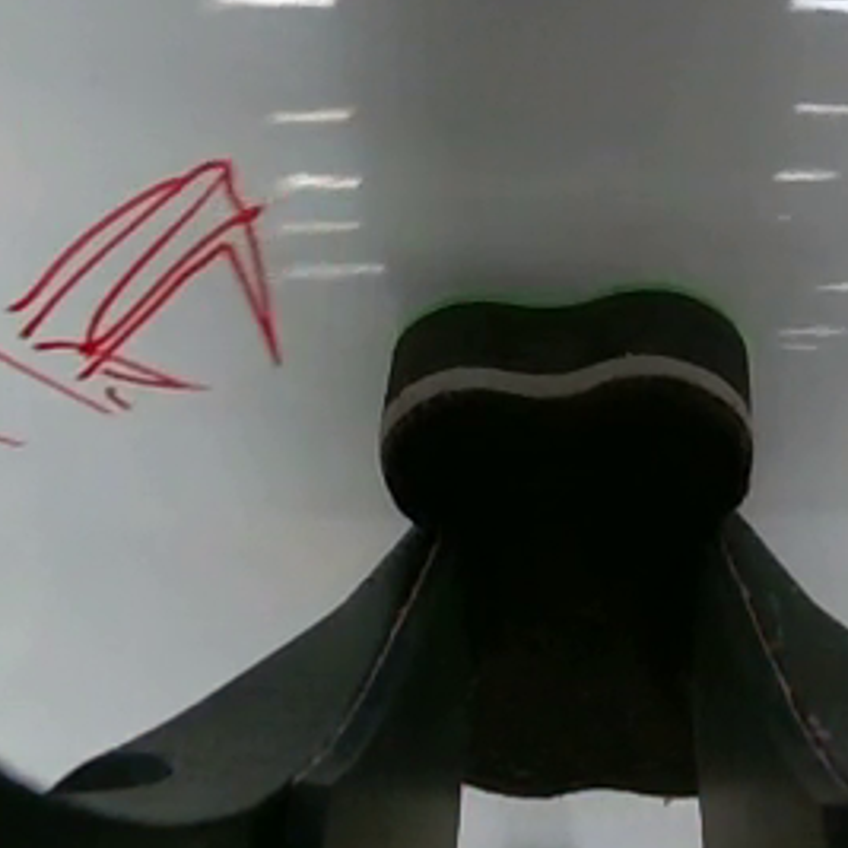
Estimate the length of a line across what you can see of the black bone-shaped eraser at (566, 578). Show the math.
Actual span: about 5.9 cm
Edges: (566, 306), (566, 792)
Span in pixels = 792 - 306 = 486 px
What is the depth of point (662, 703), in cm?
15.0
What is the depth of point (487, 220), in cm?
13.5
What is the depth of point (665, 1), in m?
0.12
